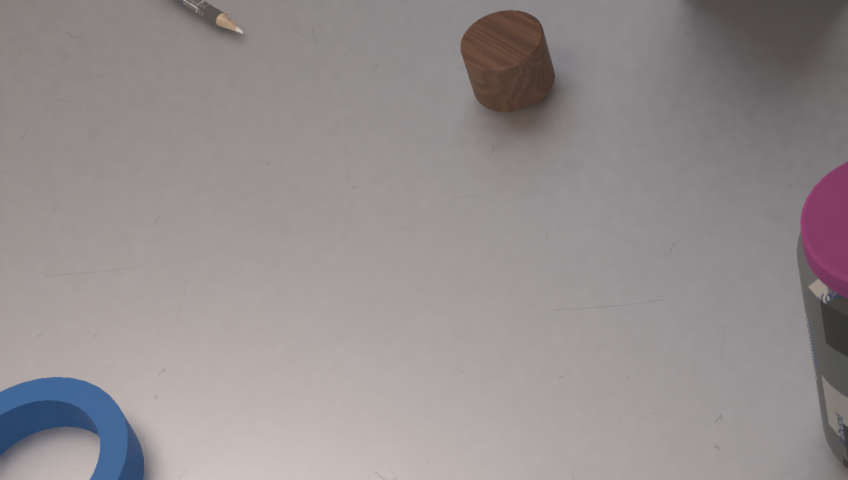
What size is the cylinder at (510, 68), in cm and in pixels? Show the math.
Real size ≈ 5.6 cm
Edges: (493, 13), (523, 108)
Size in the image = √((523 - 493)² + (108 - 13)²) = 100 px
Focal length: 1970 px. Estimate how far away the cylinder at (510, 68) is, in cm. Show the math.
Depth = focal length × real size / size in the image = 1970 × 5.6 / 100 = 110.3 cm
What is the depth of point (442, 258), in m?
1.041
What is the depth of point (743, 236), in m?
1.002
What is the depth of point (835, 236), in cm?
79.7
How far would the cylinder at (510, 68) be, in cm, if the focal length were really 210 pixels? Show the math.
Depth = focal length × real size / size in the image = 210 × 5.6 / 100 = 11.8 cm
